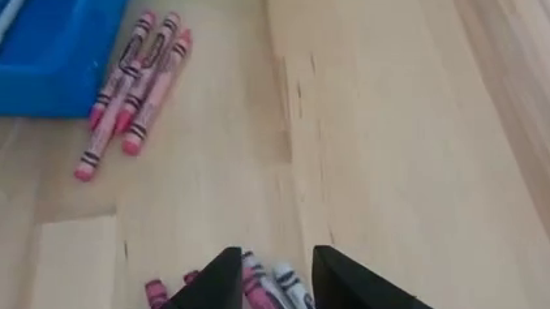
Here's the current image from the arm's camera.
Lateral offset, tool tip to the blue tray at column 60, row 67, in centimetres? left 9.6 centimeters
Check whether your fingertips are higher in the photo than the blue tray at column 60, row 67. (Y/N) N
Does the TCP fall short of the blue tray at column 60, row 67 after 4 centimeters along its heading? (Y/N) Y
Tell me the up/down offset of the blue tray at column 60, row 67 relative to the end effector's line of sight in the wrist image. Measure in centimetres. up 4.0 centimeters
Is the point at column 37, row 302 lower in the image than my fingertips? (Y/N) Y
